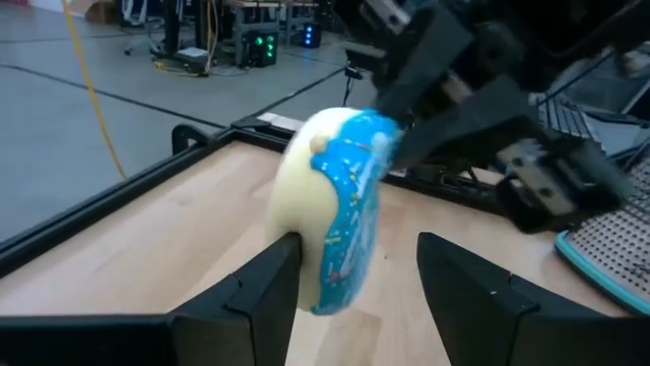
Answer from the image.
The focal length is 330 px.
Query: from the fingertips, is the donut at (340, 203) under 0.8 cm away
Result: no
